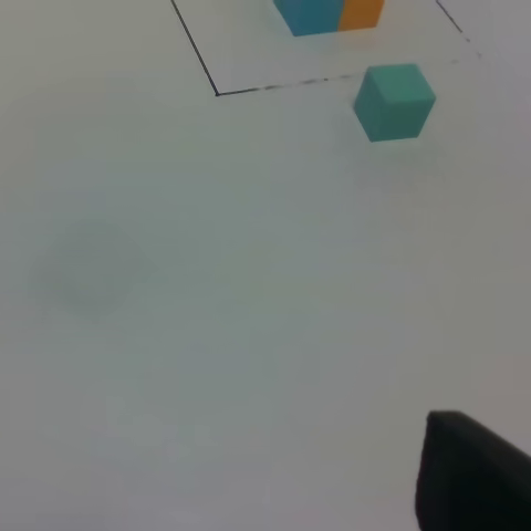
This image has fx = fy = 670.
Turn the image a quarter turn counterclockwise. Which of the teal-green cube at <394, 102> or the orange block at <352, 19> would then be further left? the orange block
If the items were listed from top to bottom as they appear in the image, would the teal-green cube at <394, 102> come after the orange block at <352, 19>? yes
